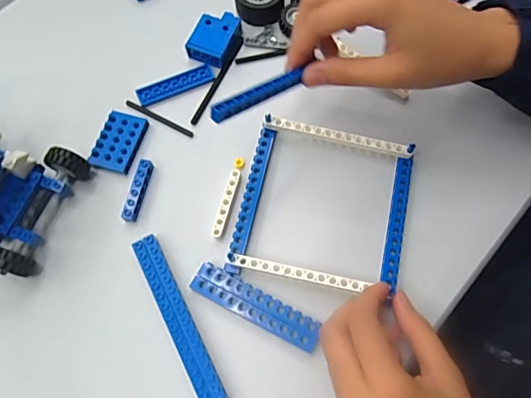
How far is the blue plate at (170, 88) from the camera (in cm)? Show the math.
Edges: (137, 101), (213, 70)
Physical size ≈ 6.8 cm
Size in pixels = √((213 − 137)² + (101 − 70)²) = 82 px
Focal length ≈ 460 px
Depth = focal length × physical size ÷ size in pixels = 460 × 6.8 ÷ 82 = 38.1 cm
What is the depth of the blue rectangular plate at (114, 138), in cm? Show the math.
Edges: (129, 112), (104, 171)
Physical size ≈ 5.0 cm
Size in pixels = √((129 − 104)² + (171 − 112)²) = 64 px
Depth = focal length × physical size ÷ size in pixels = 460 × 5.0 ÷ 64 = 35.9 cm
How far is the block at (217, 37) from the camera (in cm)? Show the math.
Edges: (213, 15), (213, 68)
Physical size ≈ 4.4 cm
Size in pixels = 68 − 15 = 53 px
Depth = focal length × physical size ÷ size in pixels = 460 × 4.4 ÷ 53 = 38.2 cm
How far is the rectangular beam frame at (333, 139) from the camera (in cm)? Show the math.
Edges: (227, 248), (398, 284)
Physical size ≈ 12.9 cm
Size in pixels = √((398 − 227)² + (284 − 248)²) = 175 px
Depth = focal length × physical size ÷ size in pixels = 460 × 12.9 ÷ 175 = 33.9 cm
